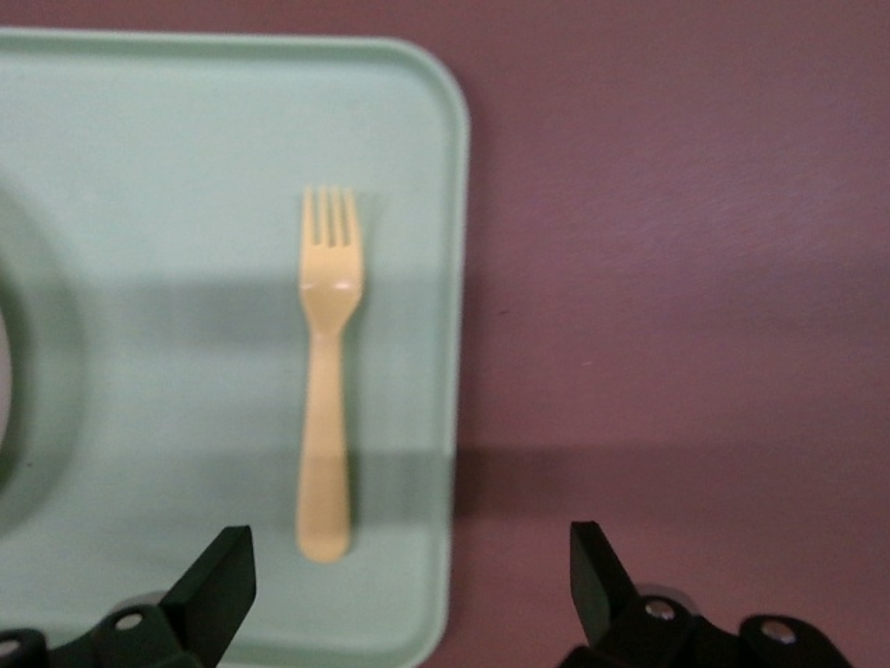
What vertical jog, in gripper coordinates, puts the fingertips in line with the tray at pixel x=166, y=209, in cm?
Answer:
10.5 up
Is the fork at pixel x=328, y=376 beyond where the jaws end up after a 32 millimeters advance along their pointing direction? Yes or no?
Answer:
Yes
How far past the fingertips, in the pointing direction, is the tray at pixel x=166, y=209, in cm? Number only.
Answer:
7.2
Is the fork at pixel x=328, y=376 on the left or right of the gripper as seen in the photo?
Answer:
left
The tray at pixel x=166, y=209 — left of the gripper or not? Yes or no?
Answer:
Yes
